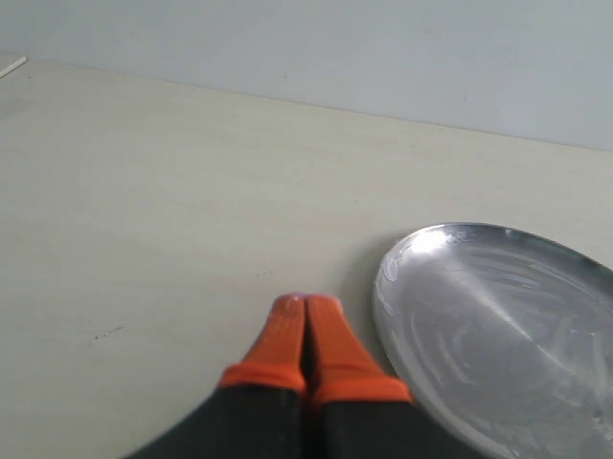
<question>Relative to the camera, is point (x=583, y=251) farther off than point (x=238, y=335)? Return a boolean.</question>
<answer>true</answer>
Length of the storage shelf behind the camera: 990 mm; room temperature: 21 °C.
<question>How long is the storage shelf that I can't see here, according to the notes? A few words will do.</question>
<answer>990 mm long</answer>
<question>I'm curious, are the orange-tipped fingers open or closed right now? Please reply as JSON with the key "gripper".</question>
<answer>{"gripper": "closed"}</answer>
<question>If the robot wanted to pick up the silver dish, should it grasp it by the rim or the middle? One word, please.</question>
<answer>Rim</answer>
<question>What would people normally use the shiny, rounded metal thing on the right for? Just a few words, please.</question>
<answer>Holding or serving food</answer>
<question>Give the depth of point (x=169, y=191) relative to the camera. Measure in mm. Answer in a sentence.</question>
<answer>The distance from the camera to point (x=169, y=191) is 419 mm.</answer>
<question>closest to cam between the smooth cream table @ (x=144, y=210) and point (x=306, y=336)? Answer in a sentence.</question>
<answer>For the smooth cream table @ (x=144, y=210) versus point (x=306, y=336), closer to the camera is point (x=306, y=336).</answer>
